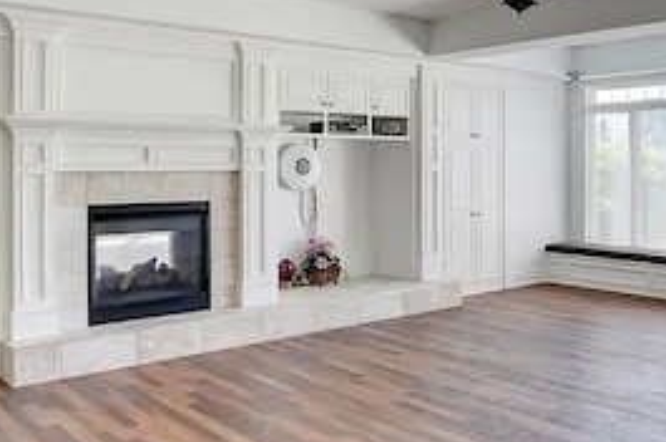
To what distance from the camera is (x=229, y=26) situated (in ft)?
20.9

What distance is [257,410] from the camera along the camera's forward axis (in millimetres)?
4887

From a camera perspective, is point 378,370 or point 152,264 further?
point 152,264

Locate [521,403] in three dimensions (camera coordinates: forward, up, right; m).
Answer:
(4.67, -1.09, 1.13)

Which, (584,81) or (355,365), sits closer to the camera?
(355,365)

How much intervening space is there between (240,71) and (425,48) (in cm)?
192

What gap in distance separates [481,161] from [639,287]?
2.18 metres

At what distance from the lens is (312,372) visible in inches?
222

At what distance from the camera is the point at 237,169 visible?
6759 mm

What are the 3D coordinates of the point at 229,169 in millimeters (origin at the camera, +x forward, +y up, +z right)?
(6736, 435, -780)

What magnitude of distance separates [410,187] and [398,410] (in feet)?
11.5

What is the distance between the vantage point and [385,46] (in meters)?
7.29

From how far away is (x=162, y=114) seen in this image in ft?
20.9

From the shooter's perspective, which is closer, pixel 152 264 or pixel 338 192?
pixel 152 264

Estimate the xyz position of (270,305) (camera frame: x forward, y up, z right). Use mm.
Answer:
(6899, -682, -463)

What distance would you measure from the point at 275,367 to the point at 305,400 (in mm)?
853

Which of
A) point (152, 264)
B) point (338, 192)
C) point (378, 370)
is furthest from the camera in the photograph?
point (338, 192)

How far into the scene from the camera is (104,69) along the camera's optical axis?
6.15 meters

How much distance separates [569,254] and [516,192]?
38.5 inches

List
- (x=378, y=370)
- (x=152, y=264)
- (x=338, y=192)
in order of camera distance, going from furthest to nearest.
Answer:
(x=338, y=192)
(x=152, y=264)
(x=378, y=370)

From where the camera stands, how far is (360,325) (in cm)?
714

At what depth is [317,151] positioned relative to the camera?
7.67 meters

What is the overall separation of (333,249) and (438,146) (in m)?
1.46
